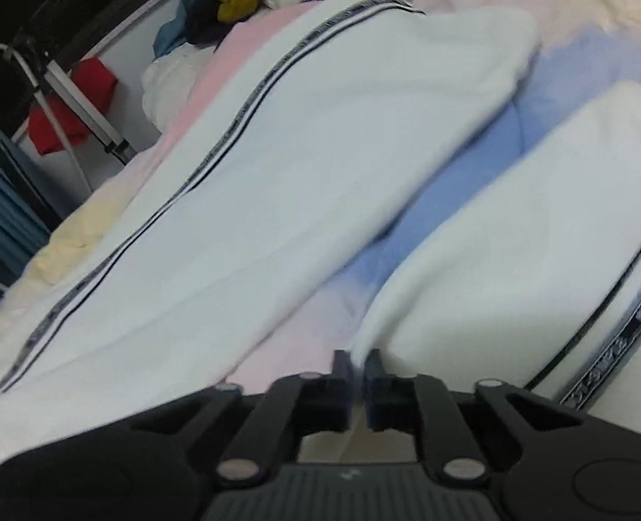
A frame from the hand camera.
Is the camera more than 25 centimetres away from pixel (486, 319)?
A. No
B. Yes
A

How far from the camera would you say pixel (85, 92) is?
A. 118.2 centimetres
B. 542.5 centimetres
C. 253.2 centimetres
A

What is the distance between the camera and pixel (518, 254)?
A. 5.9 centimetres
B. 12.8 centimetres
C. 28.2 centimetres
B

